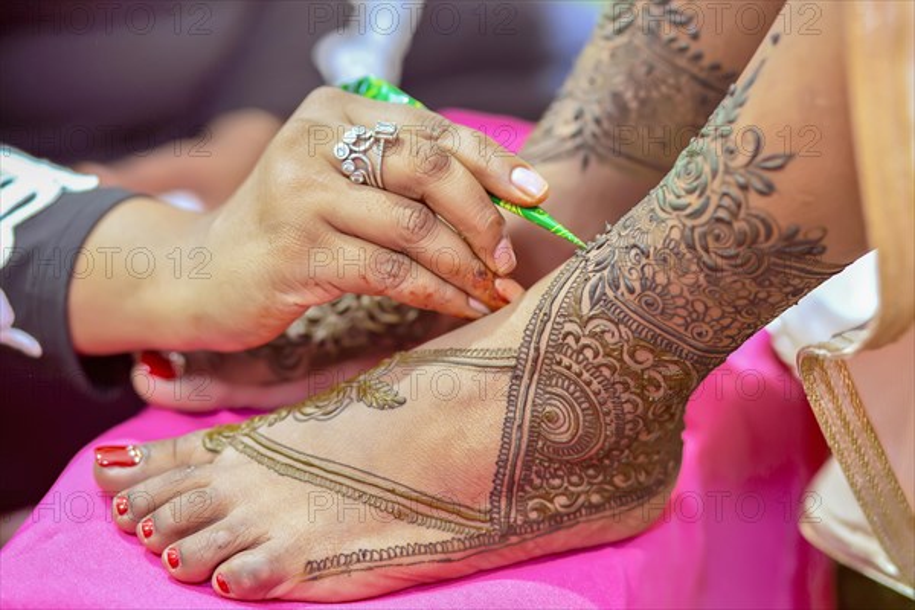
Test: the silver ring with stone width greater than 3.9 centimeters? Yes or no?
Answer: no
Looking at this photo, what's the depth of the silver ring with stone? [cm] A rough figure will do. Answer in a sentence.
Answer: Measured from the camera, the silver ring with stone is 56 centimeters away.
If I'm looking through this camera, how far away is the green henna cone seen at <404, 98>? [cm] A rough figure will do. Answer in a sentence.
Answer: The depth of the green henna cone seen at <404, 98> is 60 centimeters.
